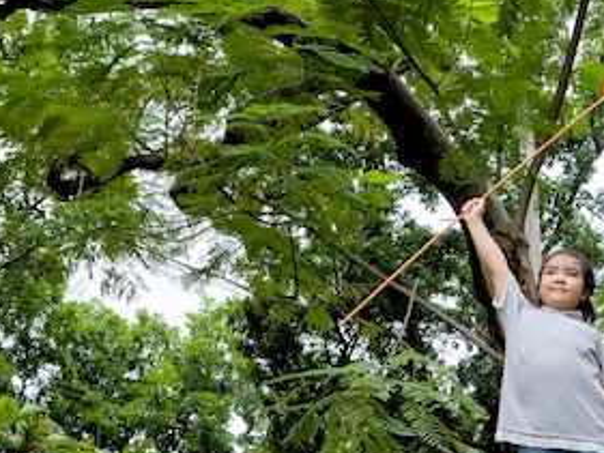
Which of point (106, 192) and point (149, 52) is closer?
point (149, 52)

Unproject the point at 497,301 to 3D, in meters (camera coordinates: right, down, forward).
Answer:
(0.74, 0.28, 4.26)

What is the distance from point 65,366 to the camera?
65.5 feet

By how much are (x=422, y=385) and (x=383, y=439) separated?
33 centimetres

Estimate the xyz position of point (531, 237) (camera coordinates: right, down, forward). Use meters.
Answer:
(1.14, 0.05, 5.56)

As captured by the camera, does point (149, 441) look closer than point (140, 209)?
No

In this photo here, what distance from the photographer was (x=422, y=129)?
212 inches

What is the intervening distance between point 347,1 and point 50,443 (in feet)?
28.6

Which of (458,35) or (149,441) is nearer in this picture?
(458,35)

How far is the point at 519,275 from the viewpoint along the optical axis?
504 cm

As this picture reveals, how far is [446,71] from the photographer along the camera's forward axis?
18.1 ft

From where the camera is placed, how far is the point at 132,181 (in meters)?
6.82

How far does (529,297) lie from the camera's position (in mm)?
5042

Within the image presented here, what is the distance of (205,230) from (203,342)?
16280mm

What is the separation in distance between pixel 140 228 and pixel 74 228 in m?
0.38

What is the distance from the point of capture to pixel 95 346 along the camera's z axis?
21.0 metres

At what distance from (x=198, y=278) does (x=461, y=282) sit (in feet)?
28.8

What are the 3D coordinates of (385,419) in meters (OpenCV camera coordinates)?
(0.39, 0.89, 5.20)

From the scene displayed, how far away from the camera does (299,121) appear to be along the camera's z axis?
536 cm

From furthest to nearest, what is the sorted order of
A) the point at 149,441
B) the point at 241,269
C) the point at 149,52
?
the point at 149,441 > the point at 241,269 > the point at 149,52

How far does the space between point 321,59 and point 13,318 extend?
1421 centimetres

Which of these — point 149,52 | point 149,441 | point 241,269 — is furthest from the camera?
point 149,441

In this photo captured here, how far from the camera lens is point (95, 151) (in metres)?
5.79
